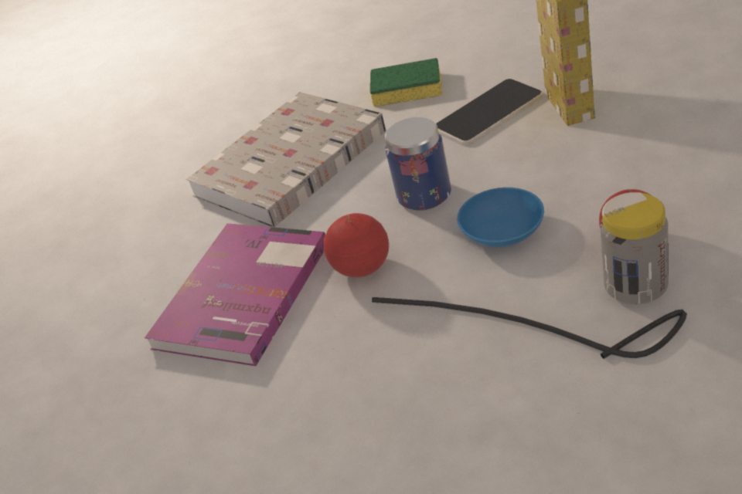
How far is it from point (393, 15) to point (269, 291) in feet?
2.408

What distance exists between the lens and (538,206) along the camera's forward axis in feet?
3.701

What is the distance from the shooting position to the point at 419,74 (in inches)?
55.82

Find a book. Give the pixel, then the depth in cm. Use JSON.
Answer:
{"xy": [287, 157], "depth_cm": 131.0}

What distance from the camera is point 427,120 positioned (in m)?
1.174

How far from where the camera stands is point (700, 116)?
4.058 ft

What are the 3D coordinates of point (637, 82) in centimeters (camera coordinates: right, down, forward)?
(38.2, -23.6, 132.9)

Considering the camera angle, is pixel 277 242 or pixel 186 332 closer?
pixel 186 332

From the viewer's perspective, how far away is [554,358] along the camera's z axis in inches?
38.06

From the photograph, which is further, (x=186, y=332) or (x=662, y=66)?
(x=662, y=66)

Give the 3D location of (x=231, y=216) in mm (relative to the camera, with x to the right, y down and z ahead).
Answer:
(-193, -42, 1283)

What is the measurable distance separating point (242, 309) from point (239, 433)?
0.562 ft

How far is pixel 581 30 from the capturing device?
1.196m

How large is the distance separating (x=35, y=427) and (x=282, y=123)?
0.572 m

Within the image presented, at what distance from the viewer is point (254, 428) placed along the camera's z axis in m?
0.978

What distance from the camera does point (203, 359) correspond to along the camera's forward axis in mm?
1075

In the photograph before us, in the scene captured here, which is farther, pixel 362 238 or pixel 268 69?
pixel 268 69

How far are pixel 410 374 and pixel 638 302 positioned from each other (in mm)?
255
